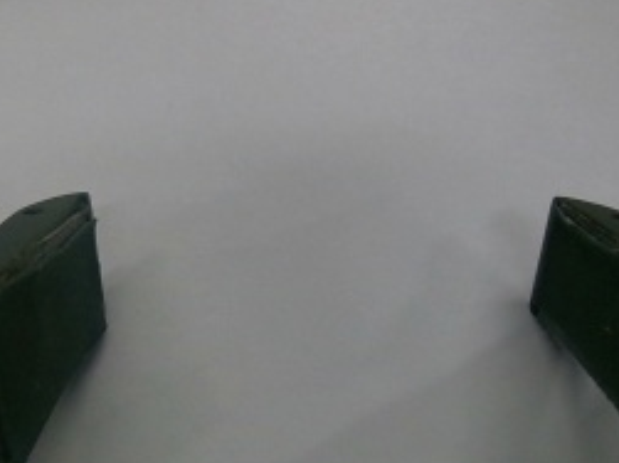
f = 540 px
Input: What is the distance between the camera and the surface at 60,348?
Output: Its depth is about 70 mm.
Input: Depth to the surface at 482,195, please.
Output: The camera is 122 mm from the surface at 482,195.
Input: Length of the straight line joining the surface at 506,390 and the surface at 403,181?
Output: About 50 mm.
Input: depth from camera for the surface at 161,242
Output: Depth: 110 mm.
Input: Let me know the depth of the surface at 183,252.
Output: Somewhere near 109 mm.
